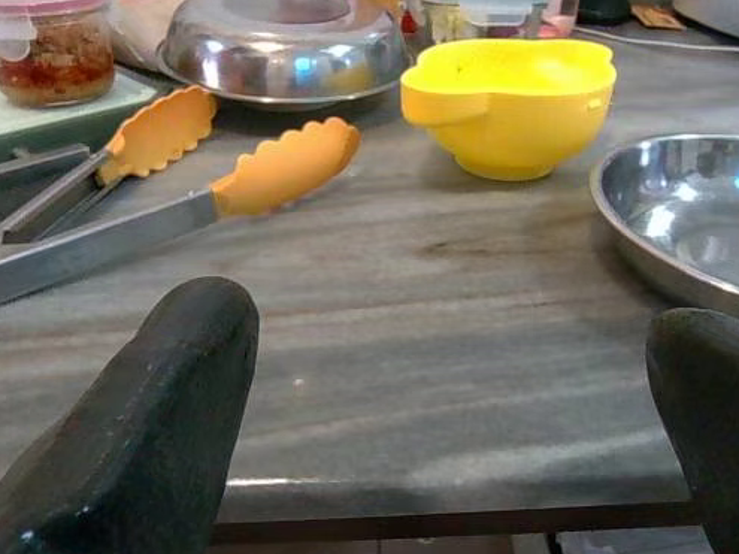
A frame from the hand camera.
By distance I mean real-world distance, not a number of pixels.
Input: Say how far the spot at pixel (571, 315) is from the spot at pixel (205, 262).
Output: about 16.3 cm
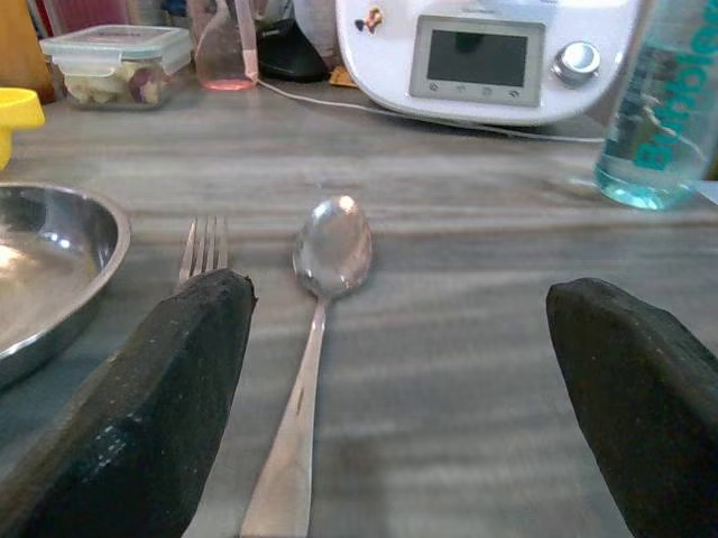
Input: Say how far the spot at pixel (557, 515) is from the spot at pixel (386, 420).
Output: about 6.3 cm
